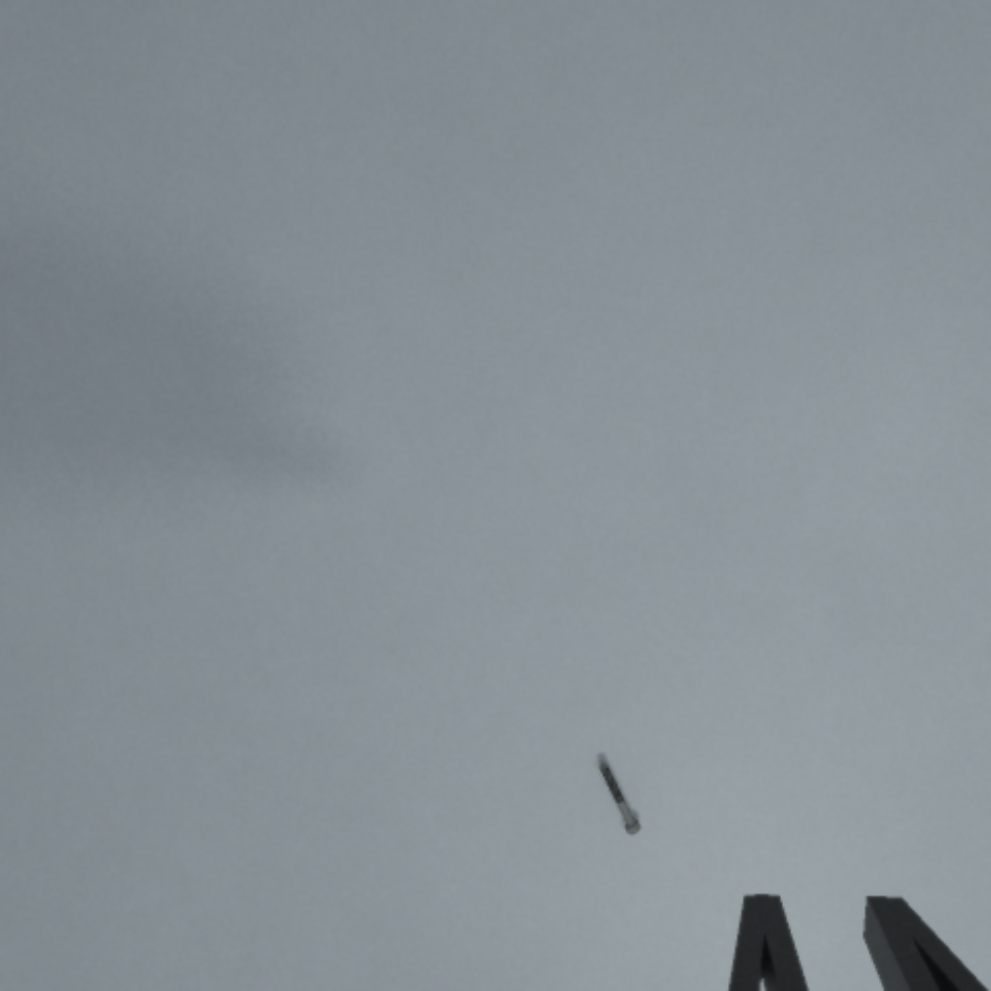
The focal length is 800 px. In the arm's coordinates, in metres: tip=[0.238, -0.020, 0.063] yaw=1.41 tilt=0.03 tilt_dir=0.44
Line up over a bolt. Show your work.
Bolt: pixel (620, 802)
Going straight down, the gripper lands at: (688, 549)
Gap right in the image ≈ -0.021 m
Gap up in the image ≈ -0.085 m
Image right, in the arm's axes = (cos(yaw), sin(yaw)) = (cos(1.41), sin(1.41)) = (0.160, 0.987)
Image up, in the arm's axes = (-sin(yaw), cos(yaw)) = (-0.987, 0.160)
Move = gap right × image right + gap up × image up = -0.021 × (0.160, 0.987) + (-0.085) × (-0.987, 0.160) = (0.081, -0.034) m
Target = tip + move = (0.238, -0.020) + (0.081, -0.034) = (0.319, -0.054) m
Length of the move = √(0.081² + (-0.034)²) = 0.088 m
Lined up to begin with (within 0.02 m)? 0.088 ≥ 0.02, so no
